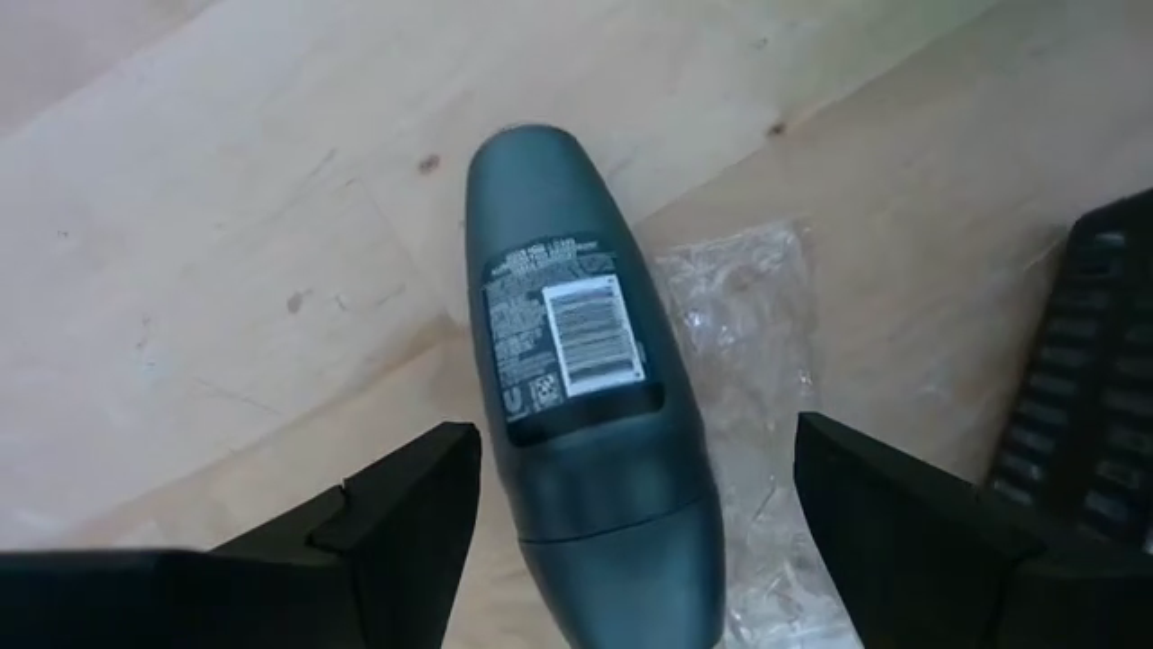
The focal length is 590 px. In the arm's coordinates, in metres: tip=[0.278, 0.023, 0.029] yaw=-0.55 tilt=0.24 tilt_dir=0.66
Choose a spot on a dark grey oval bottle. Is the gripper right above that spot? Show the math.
Dark grey oval bottle: pixel (573, 368)
Where the gripper would land: (635, 431)
Gap right in the image ~ -0.011 m
Gap up in the image ~ 0.012 m
Image right, in the arm's axes = (cos(yaw), sin(yaw)) = (cos(-0.55), sin(-0.55)) = (0.853, -0.523)
Image up, in the arm's axes = (-sin(yaw), cos(yaw)) = (0.523, 0.853)
Move = gap right * image right + gap up * image up = -0.011 * (0.853, -0.523) + 0.012 * (0.523, 0.853) = (-0.003, 0.016) m
Target = tip + move = (0.278, 0.023) + (-0.003, 0.016) = (0.275, 0.039) m
Distance to move = sqrt((-0.003)**2 + 0.016**2) = 0.016 m
Lined up (within 0.02 m)? 0.016 < 0.02, so yes
